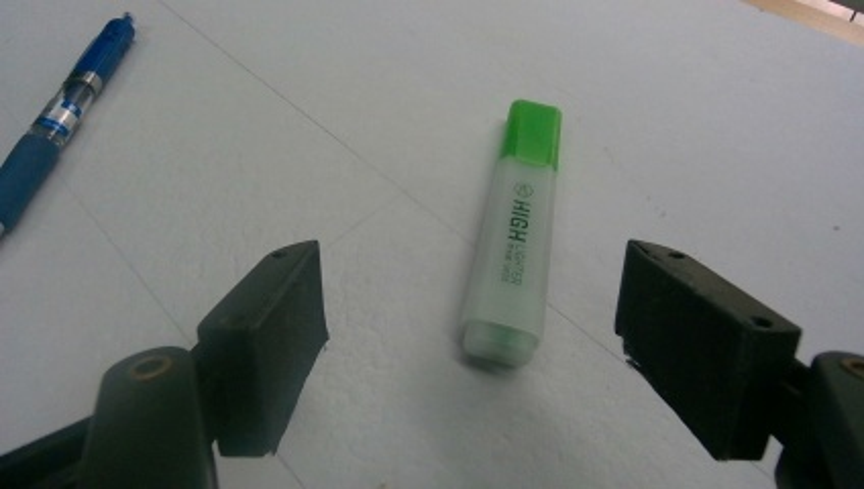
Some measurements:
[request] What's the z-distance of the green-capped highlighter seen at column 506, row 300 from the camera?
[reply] roughly 138 mm
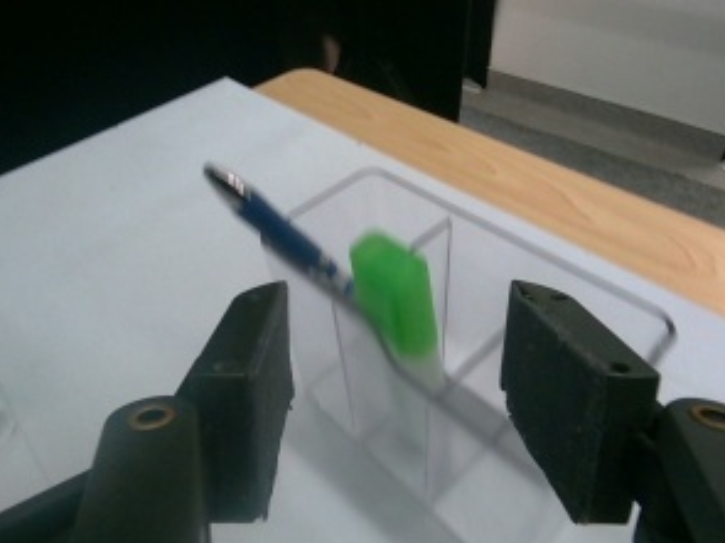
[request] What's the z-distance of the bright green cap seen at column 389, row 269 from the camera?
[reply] roughly 159 mm
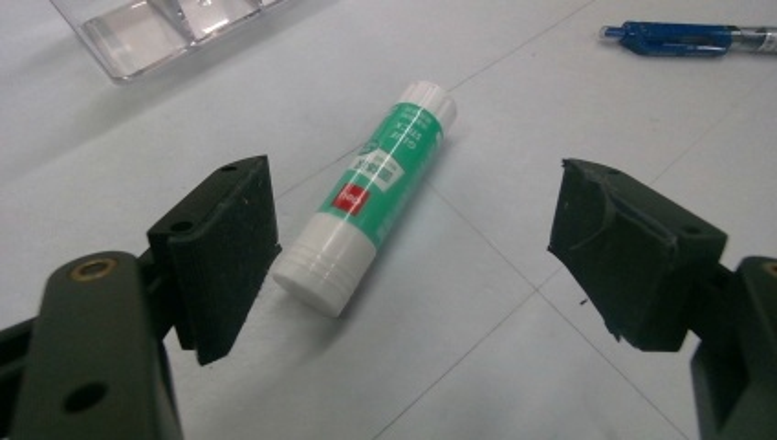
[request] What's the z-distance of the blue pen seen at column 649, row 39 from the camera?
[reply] roughly 197 mm
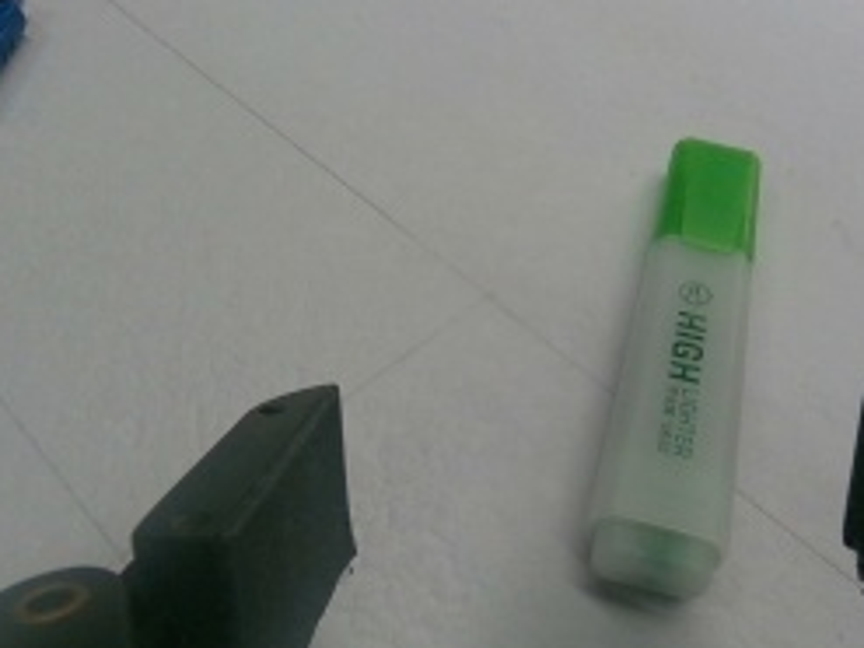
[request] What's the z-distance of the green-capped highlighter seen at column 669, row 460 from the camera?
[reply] roughly 140 mm
